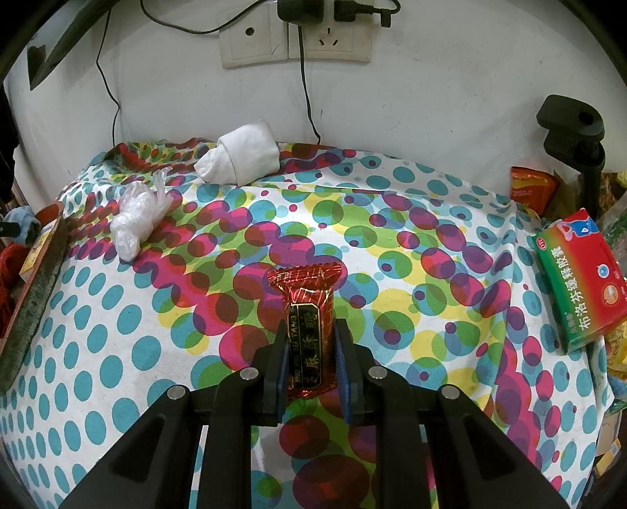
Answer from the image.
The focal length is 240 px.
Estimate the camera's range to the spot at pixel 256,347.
about 12.4 centimetres
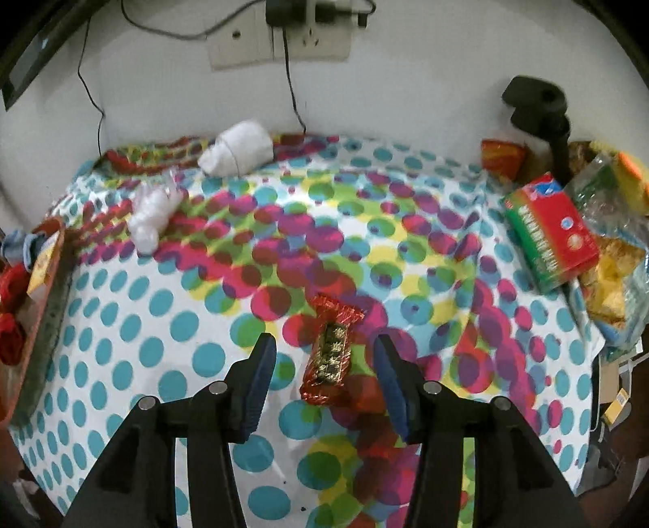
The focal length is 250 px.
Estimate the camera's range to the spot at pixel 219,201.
about 22.8 centimetres
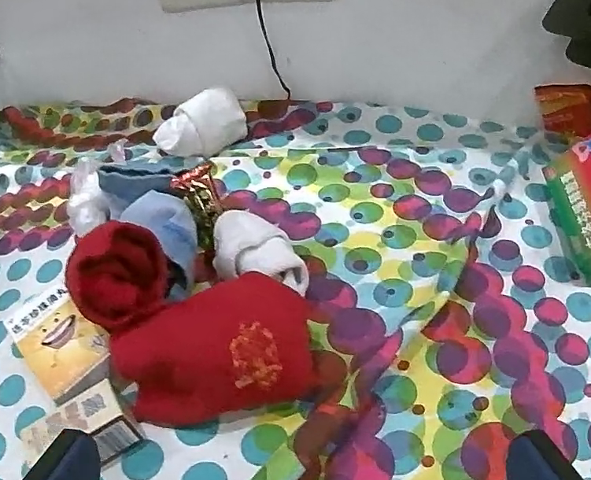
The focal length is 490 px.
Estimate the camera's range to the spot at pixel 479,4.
about 36.2 centimetres
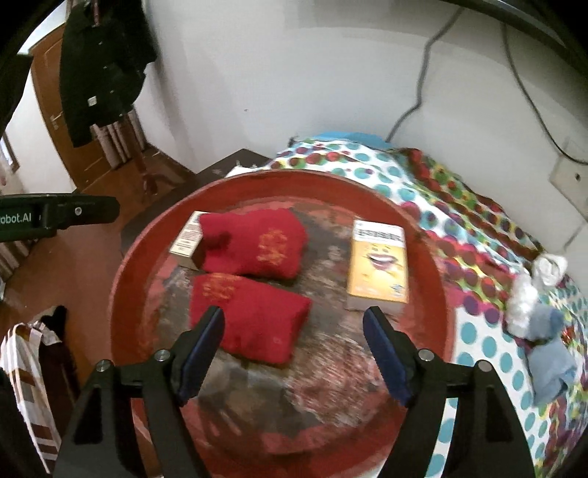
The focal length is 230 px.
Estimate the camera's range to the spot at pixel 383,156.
about 31.1 centimetres
